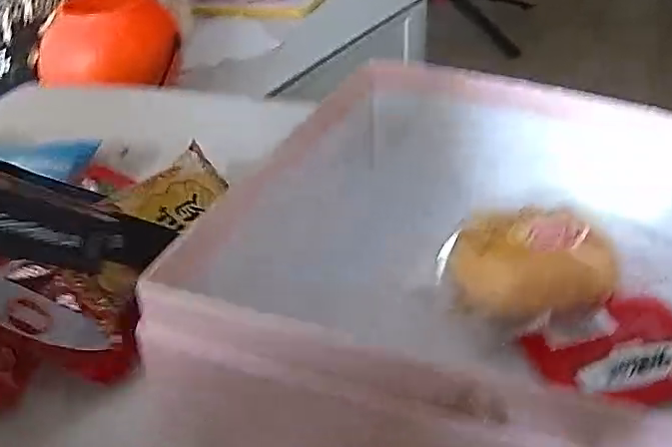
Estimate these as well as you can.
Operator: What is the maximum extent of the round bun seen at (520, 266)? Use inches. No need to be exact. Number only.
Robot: 3
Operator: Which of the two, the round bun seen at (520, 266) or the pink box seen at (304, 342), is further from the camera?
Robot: round bun
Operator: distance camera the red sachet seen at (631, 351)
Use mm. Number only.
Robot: 282
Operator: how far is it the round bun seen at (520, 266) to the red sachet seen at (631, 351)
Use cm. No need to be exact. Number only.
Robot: 5
